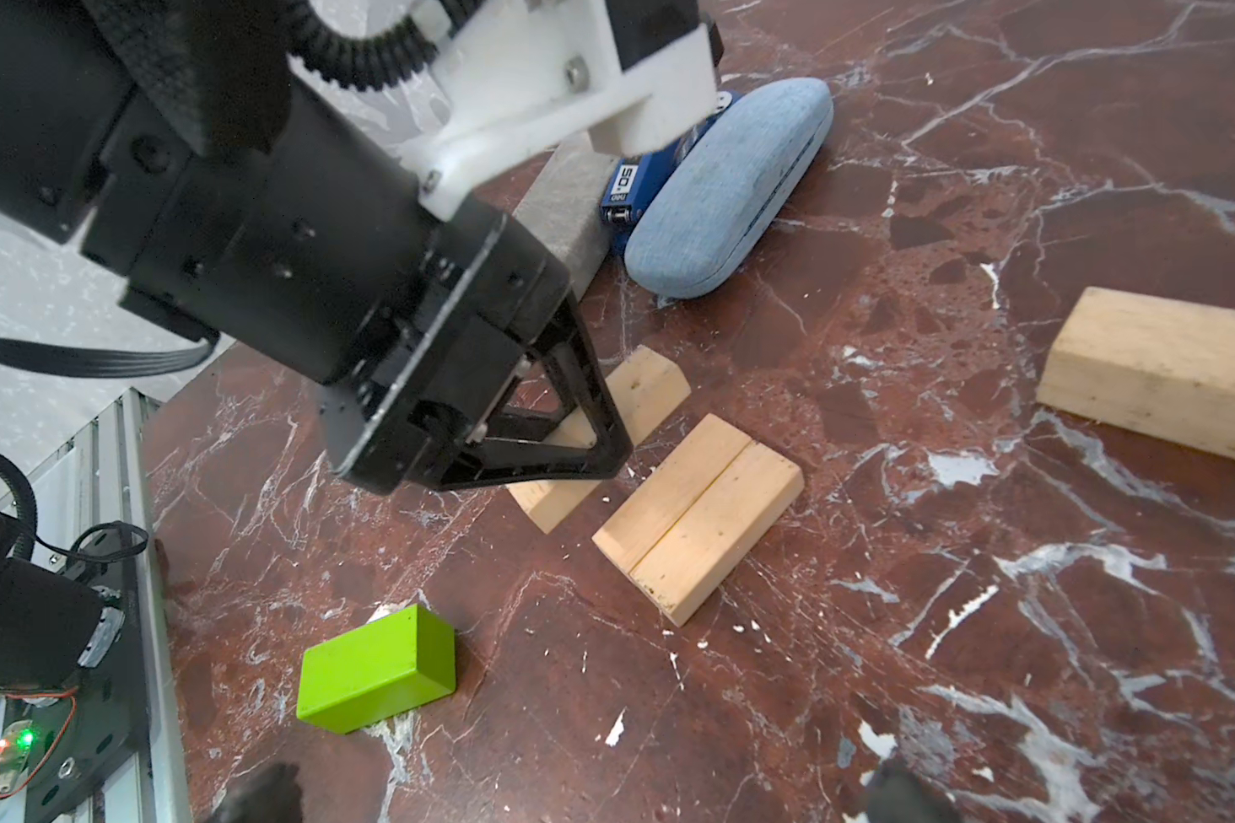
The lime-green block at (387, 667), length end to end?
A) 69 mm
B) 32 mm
A) 69 mm
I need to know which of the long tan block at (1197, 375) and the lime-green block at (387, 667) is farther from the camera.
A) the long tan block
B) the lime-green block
B) the lime-green block
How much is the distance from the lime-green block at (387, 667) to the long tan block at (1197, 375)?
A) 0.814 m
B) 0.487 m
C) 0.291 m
C) 0.291 m
